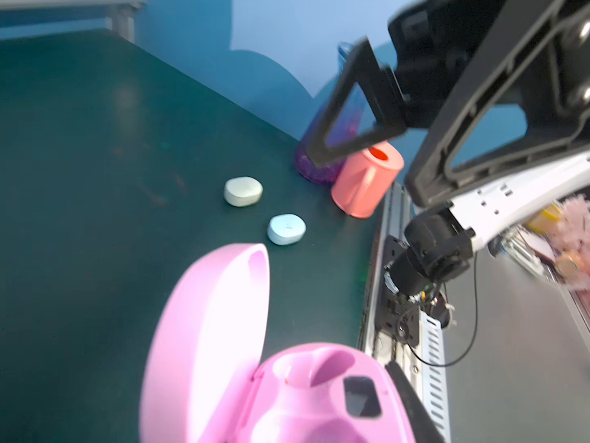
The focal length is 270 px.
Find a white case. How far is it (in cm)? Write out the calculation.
Pixel: (244, 191)
Endpoints: (223, 191), (262, 191)
Size in pixels = 262 - 223 = 39 px
Real size ≈ 6.1 cm
Depth = focal length × real size / size in pixels = 270 × 6.1 / 39 = 42.2 cm
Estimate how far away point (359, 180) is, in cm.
49.7
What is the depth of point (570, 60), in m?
0.096
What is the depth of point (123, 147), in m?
0.422
